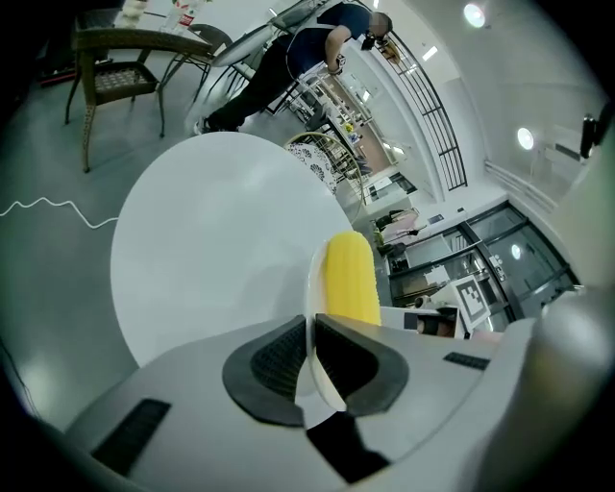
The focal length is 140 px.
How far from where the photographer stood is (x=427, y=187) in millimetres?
4213

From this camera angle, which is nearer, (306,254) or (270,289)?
(270,289)

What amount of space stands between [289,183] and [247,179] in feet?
0.334

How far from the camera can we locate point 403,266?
153.88 inches

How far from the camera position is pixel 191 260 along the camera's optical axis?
0.102m

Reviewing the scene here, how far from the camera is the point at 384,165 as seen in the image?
522.1 cm

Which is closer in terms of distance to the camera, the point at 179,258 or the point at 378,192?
the point at 179,258

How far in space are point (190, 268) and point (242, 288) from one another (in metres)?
0.052

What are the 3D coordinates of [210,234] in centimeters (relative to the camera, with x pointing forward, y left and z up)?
(12.4, 9.4, 1.0)

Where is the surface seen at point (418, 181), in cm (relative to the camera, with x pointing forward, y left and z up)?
(455.8, -420.6, 247.9)

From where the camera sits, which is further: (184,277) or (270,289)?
(270,289)

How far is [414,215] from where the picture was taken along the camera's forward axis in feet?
12.567

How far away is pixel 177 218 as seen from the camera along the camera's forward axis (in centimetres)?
10.0

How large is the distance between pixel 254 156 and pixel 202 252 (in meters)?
0.185

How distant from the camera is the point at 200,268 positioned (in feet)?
0.348

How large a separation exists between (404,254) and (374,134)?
15.169ft

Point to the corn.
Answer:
(348, 280)

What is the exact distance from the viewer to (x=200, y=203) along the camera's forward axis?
122 mm
